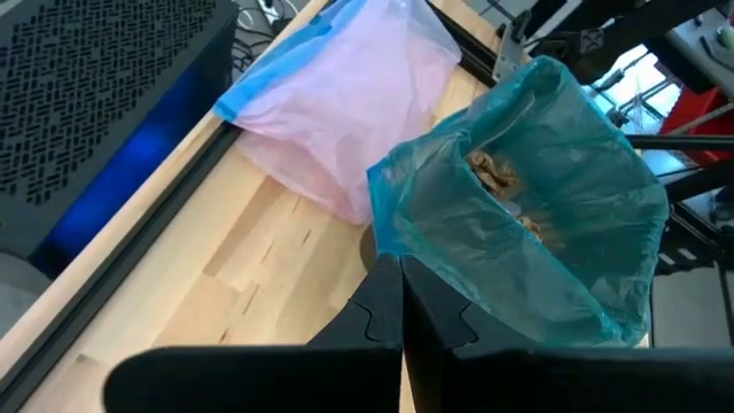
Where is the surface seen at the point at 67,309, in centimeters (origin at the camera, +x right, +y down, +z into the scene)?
(-24.8, 8.1, 30.1)

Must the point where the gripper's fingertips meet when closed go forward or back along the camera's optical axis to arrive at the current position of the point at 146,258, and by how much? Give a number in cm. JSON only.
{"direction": "forward", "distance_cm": 23.9}

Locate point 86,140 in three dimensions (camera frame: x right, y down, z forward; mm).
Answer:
(-418, -103, 542)

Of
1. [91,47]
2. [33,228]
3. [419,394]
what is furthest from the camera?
[91,47]

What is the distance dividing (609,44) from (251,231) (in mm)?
588

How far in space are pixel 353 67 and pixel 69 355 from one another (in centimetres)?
43.7

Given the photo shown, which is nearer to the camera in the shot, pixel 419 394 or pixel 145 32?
pixel 419 394

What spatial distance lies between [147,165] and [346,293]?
18.50 inches

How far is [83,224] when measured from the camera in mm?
539

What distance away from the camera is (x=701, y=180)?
701 mm

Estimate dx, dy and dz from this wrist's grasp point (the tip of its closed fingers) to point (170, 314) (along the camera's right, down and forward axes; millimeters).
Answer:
(-195, 77, 231)

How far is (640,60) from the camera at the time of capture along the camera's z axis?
2.382 m

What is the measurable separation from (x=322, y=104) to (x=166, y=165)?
0.613 feet

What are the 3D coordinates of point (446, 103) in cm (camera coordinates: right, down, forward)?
(12.9, -17.9, 62.3)

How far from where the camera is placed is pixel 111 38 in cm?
61.7

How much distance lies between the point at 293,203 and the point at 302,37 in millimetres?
238

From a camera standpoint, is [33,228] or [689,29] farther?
[689,29]

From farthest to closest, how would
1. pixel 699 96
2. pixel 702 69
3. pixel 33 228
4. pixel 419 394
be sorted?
pixel 699 96
pixel 702 69
pixel 33 228
pixel 419 394

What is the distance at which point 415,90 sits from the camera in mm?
551

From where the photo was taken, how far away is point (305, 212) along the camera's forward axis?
43.9 cm

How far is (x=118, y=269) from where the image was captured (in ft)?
1.072

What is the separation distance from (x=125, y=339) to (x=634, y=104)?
280.9 cm

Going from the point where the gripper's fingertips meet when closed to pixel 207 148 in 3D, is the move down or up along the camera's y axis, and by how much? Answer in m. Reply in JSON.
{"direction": "up", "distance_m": 0.086}

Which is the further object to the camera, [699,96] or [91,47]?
[699,96]

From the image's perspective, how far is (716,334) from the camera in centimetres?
211.2

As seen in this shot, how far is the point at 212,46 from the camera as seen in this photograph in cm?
72.0

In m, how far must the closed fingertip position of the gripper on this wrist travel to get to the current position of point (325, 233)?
0.337
